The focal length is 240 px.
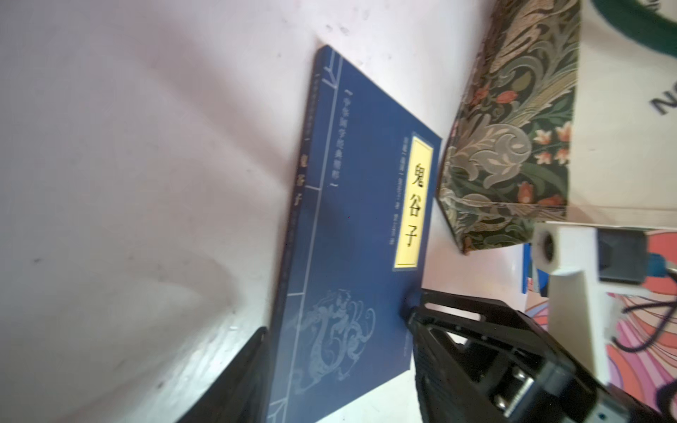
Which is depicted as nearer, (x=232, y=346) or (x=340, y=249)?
(x=232, y=346)

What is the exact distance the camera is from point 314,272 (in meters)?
0.12

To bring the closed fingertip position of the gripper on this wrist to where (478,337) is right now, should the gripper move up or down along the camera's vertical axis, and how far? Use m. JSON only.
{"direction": "down", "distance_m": 0.035}

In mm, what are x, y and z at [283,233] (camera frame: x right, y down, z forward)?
(-28, 12, 118)

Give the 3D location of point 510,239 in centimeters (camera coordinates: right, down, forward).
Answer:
(18.2, 3.1, 25.2)

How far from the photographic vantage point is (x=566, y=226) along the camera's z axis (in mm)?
155

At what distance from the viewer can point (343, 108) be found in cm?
12.8

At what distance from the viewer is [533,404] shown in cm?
14.4

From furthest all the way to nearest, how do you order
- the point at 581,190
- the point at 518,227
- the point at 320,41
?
1. the point at 518,227
2. the point at 581,190
3. the point at 320,41

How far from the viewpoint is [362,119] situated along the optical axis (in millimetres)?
139

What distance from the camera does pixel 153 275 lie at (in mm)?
84

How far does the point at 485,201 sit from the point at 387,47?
0.15m

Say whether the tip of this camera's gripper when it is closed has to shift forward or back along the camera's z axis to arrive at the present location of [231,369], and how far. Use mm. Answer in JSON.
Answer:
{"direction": "back", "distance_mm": 23}

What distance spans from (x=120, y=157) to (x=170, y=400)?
3.38 inches

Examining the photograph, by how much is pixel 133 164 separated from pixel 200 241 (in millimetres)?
33

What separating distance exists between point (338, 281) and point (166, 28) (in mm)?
126

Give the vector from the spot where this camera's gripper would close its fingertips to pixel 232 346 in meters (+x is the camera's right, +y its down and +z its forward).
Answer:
(-0.047, 0.007, 0.010)

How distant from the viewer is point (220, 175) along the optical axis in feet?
0.31

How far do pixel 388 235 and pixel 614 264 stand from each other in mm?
139

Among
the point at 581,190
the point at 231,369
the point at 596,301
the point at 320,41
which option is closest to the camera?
the point at 231,369

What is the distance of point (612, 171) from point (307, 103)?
22.6 cm

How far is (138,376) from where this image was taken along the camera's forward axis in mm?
83

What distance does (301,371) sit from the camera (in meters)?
0.12

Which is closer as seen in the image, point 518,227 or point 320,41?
point 320,41

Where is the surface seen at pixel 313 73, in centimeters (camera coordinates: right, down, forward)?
(-1.3, -6.4, 12.1)

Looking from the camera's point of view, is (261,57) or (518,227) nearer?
(261,57)

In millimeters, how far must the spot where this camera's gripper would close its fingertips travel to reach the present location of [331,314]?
41
